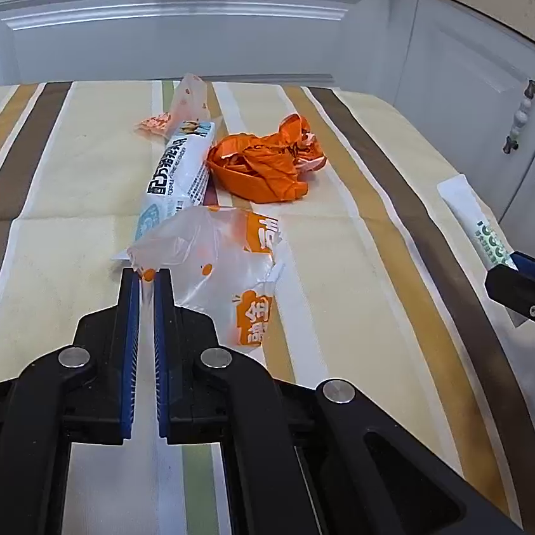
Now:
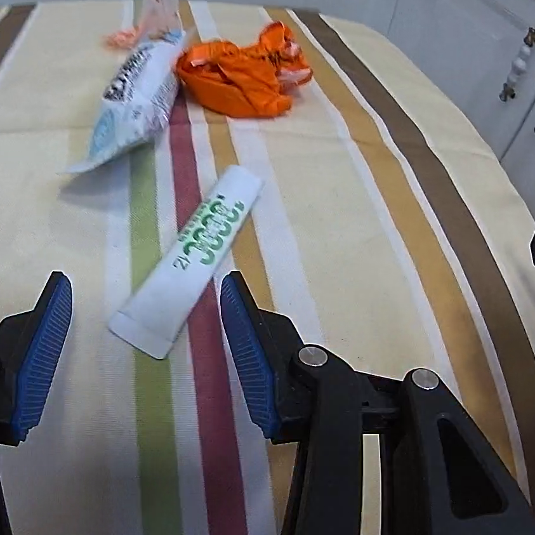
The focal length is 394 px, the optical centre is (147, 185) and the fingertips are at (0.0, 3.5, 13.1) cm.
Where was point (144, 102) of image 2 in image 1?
[183, 196]
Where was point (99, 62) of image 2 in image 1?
[135, 148]
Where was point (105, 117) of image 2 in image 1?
[150, 210]
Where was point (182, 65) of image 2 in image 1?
[212, 157]
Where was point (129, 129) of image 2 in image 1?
[172, 221]
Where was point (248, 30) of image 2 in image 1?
[267, 113]
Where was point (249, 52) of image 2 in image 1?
[271, 144]
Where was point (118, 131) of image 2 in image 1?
[162, 223]
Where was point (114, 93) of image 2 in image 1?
[157, 187]
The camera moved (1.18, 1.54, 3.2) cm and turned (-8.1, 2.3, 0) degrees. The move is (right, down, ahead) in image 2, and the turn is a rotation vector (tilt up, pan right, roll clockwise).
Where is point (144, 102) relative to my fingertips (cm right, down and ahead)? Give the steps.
Same point in image 1: (183, 196)
Lens distortion: small
Without the rotation = (183, 196) rotated by (8.1, -2.3, 0) degrees = (167, 140)
Parallax in y = 140 − 102 = 38 px
Pixels from centre = 140 − 185 = -45 px
Depth = (focal length × move down − pixels from centre × move ahead) / parallax = (394 × 1.54 − (-45) × 3.2) / 38 = (606.76 − (-144)) / 38 = 750.76 / 38 = 19.8 cm
Right of the camera = (x − centre x) × depth / focal length = (144 − 147) × 19.8 / 394 = -0.2 cm
Down from the camera = (y − centre y) × depth / focal length = (102 − 185) × 19.8 / 394 = -4.2 cm
From the fingertips = (right, down, depth) − fingertips = (-0.2, -4.2, 19.8) − (0.0, 3.5, 13.1) = (-0.2, -7.7, 6.7) cm
Between the fingers? no
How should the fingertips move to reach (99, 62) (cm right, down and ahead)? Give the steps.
Same point in image 1: (135, 148)
Lens distortion: too large to triangulate
Depth ≈ 26.2 cm
Right of the camera ≈ -3.3 cm
Down from the camera ≈ -8.6 cm
From the fingertips = (right, down, depth) − fingertips = (-3.3, -8.6, 26.2) − (0.0, 3.5, 13.1) = (-3.3, -12.1, 13.1) cm
Between the fingers? no
